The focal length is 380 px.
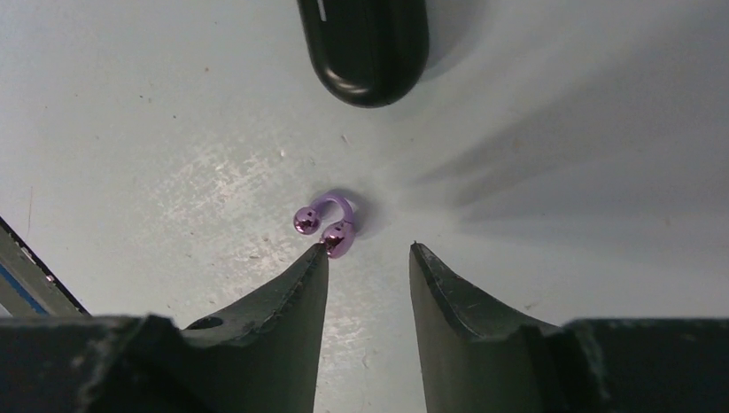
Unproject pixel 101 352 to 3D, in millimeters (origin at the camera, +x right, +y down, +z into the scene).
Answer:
(-23, 13, 33)

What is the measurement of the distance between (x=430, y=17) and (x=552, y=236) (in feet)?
0.295

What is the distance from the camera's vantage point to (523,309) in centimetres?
16.2

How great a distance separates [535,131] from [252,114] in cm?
11.5

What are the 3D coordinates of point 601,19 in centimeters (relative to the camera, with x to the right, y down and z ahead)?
(6.7, -5.3, 10.6)

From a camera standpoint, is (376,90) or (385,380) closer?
(376,90)

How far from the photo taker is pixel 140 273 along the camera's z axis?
264mm

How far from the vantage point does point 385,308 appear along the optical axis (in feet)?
0.631

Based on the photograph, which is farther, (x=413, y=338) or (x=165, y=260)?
(x=165, y=260)

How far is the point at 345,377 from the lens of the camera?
233 millimetres

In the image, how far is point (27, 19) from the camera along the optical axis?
0.190 meters

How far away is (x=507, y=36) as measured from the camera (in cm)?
11.7

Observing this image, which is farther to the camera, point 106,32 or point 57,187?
point 57,187

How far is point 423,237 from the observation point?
16.4 centimetres

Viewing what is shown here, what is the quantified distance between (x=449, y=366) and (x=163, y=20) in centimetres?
17.3

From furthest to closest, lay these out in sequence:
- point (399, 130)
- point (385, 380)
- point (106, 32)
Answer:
point (385, 380) → point (106, 32) → point (399, 130)

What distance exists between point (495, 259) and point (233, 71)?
0.134m

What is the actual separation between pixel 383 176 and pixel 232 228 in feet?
0.317

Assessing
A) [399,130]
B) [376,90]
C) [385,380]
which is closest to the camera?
[376,90]

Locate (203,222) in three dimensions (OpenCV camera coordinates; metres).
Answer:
(-0.090, 0.009, 0.213)

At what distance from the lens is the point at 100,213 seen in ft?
0.813

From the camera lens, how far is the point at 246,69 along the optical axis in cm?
15.7

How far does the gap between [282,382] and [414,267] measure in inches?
2.64
